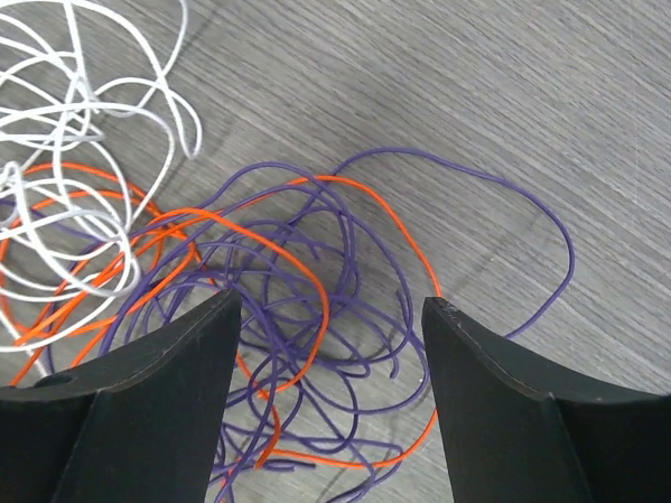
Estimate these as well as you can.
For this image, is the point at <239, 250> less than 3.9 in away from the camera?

No.

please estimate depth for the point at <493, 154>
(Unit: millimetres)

I'd say 192 mm.

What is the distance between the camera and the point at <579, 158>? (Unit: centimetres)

Looks like 19.4 cm.

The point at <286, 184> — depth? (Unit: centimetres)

That's 18.8 cm.

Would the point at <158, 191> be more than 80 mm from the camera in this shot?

Yes.

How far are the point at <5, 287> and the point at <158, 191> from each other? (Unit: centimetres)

Roughly 8.0 cm.

